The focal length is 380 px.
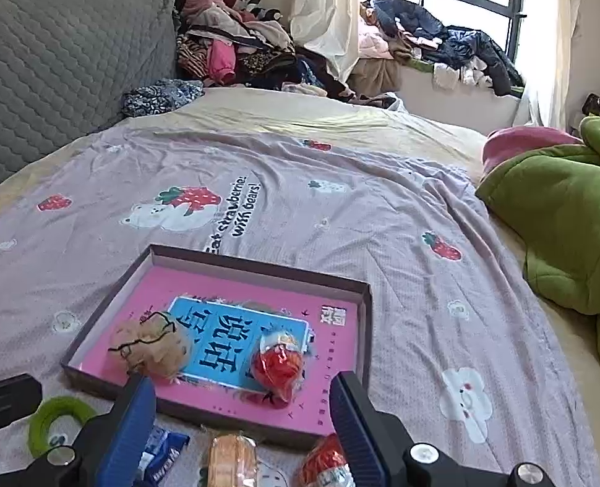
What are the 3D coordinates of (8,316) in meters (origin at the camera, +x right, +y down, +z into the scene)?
(-0.357, 0.084, 0.363)

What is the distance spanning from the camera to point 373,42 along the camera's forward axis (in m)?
2.322

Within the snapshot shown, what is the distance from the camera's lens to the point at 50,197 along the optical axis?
2.006ft

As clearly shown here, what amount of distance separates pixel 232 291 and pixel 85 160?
56.3 cm

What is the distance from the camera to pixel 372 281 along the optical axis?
52.1 centimetres

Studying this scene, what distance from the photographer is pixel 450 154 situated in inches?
44.81

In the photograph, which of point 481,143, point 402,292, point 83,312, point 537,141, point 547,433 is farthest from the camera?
point 481,143

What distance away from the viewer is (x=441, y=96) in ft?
8.263

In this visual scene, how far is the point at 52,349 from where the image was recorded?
13.15 inches

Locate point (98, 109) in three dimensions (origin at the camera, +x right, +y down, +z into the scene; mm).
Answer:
(-654, -472, 1092)

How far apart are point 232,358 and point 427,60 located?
8.995 ft

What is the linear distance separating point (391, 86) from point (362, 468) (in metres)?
2.777

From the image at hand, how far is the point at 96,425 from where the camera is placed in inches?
3.01

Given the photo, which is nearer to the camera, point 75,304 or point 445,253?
point 75,304

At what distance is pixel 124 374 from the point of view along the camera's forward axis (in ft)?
1.111

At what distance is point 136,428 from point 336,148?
3.118 feet

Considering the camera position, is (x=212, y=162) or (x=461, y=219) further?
(x=212, y=162)

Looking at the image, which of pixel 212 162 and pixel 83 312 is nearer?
pixel 83 312

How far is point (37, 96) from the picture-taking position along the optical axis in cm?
81.0

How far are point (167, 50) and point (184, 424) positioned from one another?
1662 mm

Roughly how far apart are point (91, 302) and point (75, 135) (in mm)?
835

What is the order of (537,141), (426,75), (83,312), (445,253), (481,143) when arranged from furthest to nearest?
(426,75) > (481,143) > (537,141) > (445,253) > (83,312)

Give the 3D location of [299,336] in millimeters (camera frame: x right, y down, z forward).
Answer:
(0, 105, 421)
